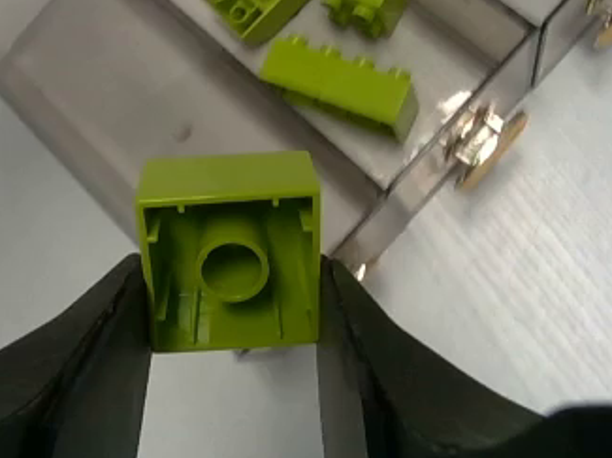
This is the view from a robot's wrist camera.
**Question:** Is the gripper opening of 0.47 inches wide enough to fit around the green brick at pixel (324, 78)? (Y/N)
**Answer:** N

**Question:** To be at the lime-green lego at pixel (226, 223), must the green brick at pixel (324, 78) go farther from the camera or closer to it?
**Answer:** closer

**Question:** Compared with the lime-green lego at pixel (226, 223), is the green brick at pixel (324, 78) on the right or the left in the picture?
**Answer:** right

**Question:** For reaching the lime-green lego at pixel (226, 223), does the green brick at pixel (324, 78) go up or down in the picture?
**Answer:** down

